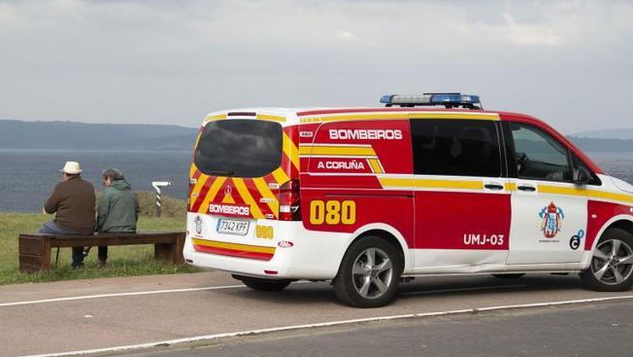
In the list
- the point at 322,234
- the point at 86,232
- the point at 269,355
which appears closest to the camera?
the point at 269,355

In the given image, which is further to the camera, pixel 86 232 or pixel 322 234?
pixel 86 232

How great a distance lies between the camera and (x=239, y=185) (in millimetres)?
12321

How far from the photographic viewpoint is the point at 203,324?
36.7ft

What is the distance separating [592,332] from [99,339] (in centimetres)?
443

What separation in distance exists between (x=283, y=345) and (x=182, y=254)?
245 inches

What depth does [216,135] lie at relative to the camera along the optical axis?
1289cm

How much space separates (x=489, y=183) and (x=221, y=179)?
9.58ft

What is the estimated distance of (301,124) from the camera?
1197 cm

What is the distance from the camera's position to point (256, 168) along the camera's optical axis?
480 inches

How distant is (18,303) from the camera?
12322 mm

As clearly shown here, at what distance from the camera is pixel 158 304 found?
12381 millimetres

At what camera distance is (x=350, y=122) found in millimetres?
12289

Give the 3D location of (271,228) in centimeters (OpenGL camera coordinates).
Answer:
(-45, -49, -1193)

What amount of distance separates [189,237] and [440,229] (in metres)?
2.71

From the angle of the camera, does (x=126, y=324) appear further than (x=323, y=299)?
No

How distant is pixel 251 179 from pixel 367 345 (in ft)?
9.03

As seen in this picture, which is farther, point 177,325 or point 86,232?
point 86,232

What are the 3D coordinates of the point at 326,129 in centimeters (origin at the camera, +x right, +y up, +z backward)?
(10, 49, -1211)

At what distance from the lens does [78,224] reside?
1523cm

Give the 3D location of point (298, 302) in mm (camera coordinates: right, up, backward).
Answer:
(-193, -1323, -12910)

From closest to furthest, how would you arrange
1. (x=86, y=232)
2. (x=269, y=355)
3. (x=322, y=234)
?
(x=269, y=355)
(x=322, y=234)
(x=86, y=232)

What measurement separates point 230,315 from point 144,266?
4.14 meters
